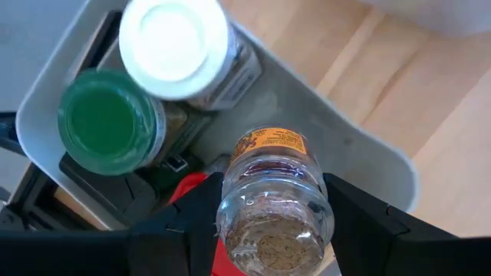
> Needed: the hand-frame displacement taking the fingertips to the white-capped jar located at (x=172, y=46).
Left by 39 mm / up by 57 mm / forward by 4 mm.
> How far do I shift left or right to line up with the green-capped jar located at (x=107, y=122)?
Left by 69 mm.
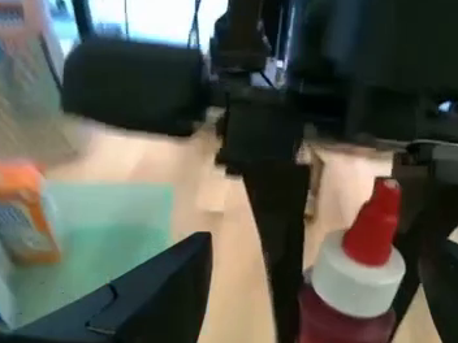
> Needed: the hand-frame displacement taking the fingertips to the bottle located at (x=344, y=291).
Right by 10 mm / down by 19 mm / forward by 9 mm.
